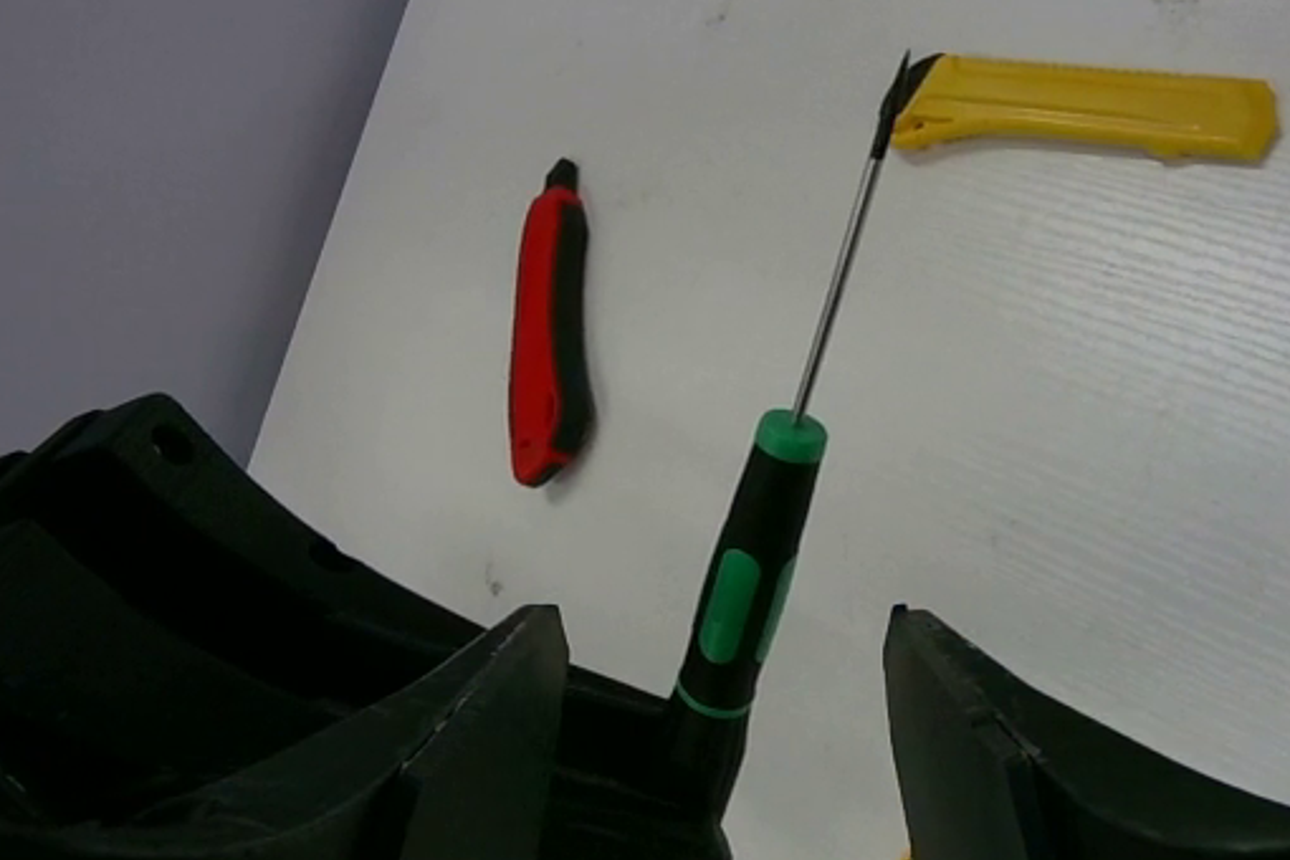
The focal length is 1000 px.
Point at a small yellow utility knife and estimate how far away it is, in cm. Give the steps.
Location: (1169, 115)
Edge pixels: (908, 100), (1274, 114)
Span in the image = √((1274 − 908)² + (114 − 100)²) = 366 px
Physical span ≈ 11.5 cm
Depth = focal length × physical span / span in the image = 1000 × 11.5 / 366 = 31.4 cm
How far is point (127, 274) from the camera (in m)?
0.62
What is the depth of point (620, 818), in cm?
16.2
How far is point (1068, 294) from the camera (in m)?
0.31
